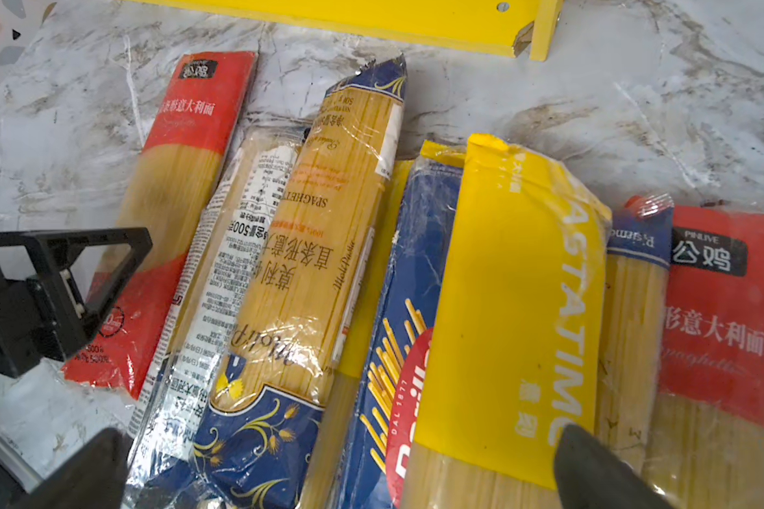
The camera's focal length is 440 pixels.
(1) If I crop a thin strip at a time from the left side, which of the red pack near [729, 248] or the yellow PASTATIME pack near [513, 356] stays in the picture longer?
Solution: the red pack
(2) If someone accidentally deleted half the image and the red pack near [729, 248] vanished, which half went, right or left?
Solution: right
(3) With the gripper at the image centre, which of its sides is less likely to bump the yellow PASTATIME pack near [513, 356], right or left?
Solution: left
